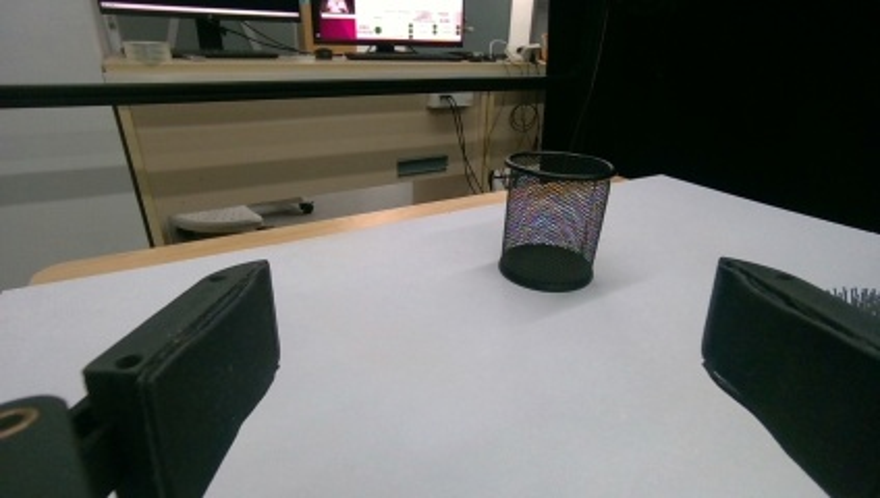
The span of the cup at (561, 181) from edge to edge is 76 mm.
